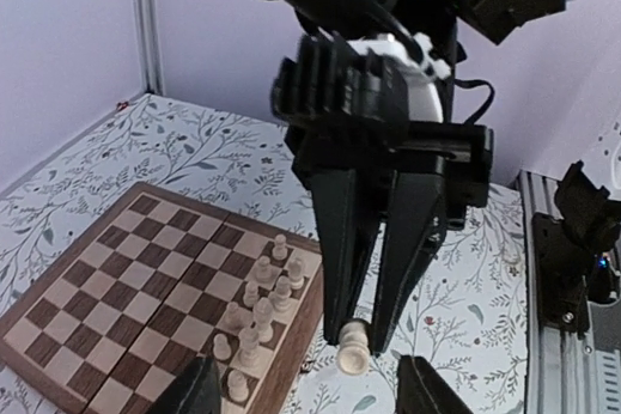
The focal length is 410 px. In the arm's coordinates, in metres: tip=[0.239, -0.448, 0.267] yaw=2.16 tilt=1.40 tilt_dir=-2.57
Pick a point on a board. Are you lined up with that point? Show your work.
Board: at (128, 305)
Spot straight below the gripper: below the picture
Gap right in the picture ≈ -0.155 m
Gap up in the picture ≈ 0.165 m
Picture right, in the arm's axes = (cos(yaw), sin(yaw)) = (cos(2.16), sin(2.16)) = (-0.556, 0.831)
Picture up, in the arm's axes = (-sin(yaw), cos(yaw)) = (-0.831, -0.556)
Move = gap right * picture right + gap up * picture up = -0.155 * (-0.556, 0.831) + 0.165 * (-0.831, -0.556) = (-0.051, -0.221) m
Goal = tip + move = (0.239, -0.448) + (-0.051, -0.221) = (0.188, -0.669) m
Distance to move = sqrt((-0.051)^2 + (-0.221)^2) = 0.227 m
Lined up (within 0.02 m)? 0.227 >= 0.02, so no
